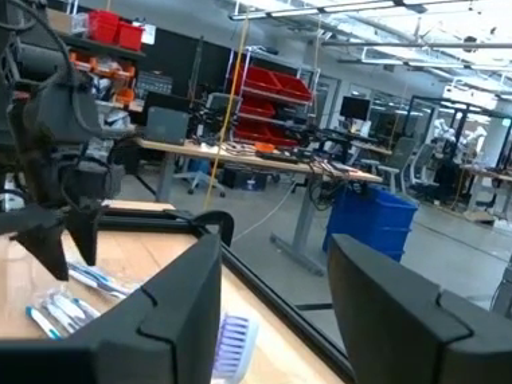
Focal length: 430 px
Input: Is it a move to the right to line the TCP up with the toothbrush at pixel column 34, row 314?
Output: nope
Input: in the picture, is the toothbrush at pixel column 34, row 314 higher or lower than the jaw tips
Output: lower
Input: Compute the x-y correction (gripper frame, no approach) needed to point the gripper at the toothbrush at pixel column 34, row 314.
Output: left 22.3 centimetres, down 24.6 centimetres
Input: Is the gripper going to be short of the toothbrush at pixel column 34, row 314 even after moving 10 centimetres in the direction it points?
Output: yep
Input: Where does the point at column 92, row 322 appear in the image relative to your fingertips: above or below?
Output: below
